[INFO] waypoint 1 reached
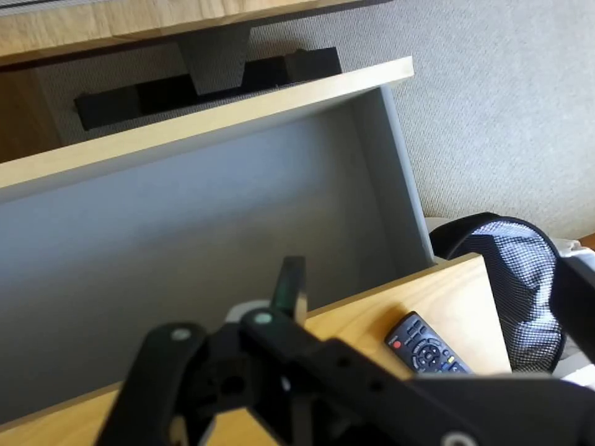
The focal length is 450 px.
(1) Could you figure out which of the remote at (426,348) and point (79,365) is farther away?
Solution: Point (79,365).
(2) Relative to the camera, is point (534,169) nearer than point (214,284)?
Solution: No.
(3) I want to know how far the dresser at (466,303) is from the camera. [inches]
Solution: Roughly 20.7 in.
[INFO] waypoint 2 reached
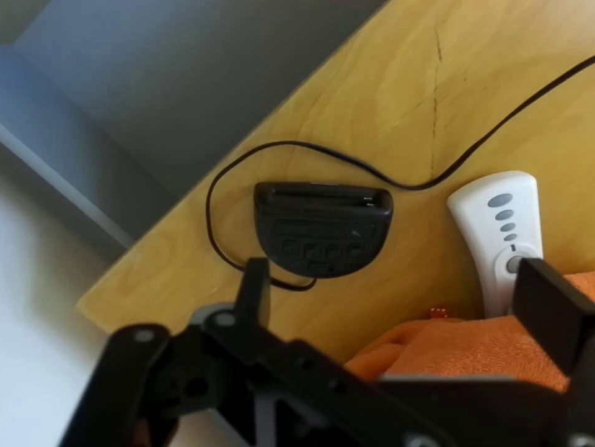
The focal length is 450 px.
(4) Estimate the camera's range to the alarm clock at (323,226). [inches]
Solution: Roughly 12.2 in.
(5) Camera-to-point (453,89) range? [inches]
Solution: Roughly 12.7 in.
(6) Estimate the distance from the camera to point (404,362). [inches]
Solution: Roughly 12.0 in.
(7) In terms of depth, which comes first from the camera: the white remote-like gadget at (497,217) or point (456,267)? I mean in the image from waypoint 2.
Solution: The white remote-like gadget at (497,217).
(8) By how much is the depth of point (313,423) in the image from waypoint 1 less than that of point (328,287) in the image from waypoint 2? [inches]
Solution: 10.7 in.
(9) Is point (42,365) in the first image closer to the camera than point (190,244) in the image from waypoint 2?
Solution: No.
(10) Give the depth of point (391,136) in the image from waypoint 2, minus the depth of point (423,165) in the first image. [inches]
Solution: -36.0 in.
